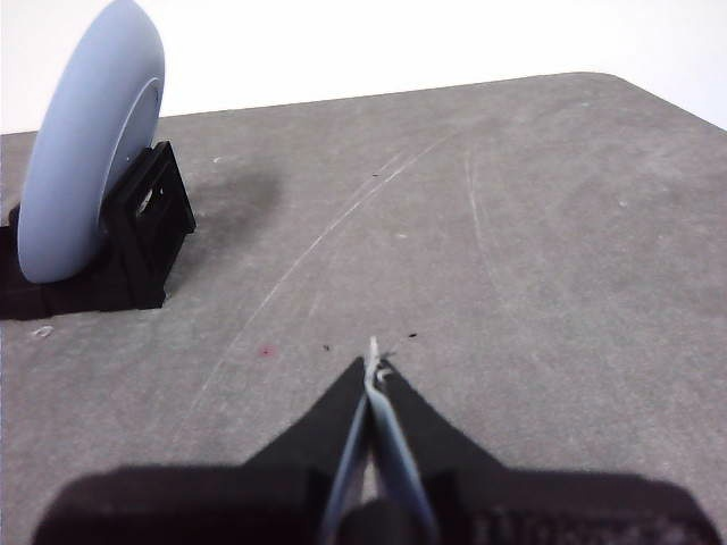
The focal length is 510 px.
[request] I need to know: is the spot at (x=314, y=434) nearer the camera than the spot at (x=398, y=387) is?
a: No
b: Yes
[reply] b
[request] Which one is less deep in the scene, the spot at (x=180, y=86) or the spot at (x=345, y=349)?
a: the spot at (x=180, y=86)
b: the spot at (x=345, y=349)
[reply] b
[request] Does the camera see the spot at (x=253, y=152) from a shorter distance than the spot at (x=452, y=176)?
a: Yes
b: No
[reply] b
[request] depth from camera for the spot at (x=409, y=510)
a: 4.9 centimetres
b: 13.8 centimetres
c: 8.2 centimetres
d: 23.2 centimetres
[reply] c
[request] how far between the spot at (x=409, y=510) and the spot at (x=398, y=387)
a: 3.0 centimetres
b: 14.5 centimetres
c: 6.6 centimetres
[reply] a
[request] How far from the spot at (x=253, y=152) is the spot at (x=180, y=86)?
a: 12.2 centimetres
b: 32.9 centimetres
c: 20.0 centimetres
[reply] c
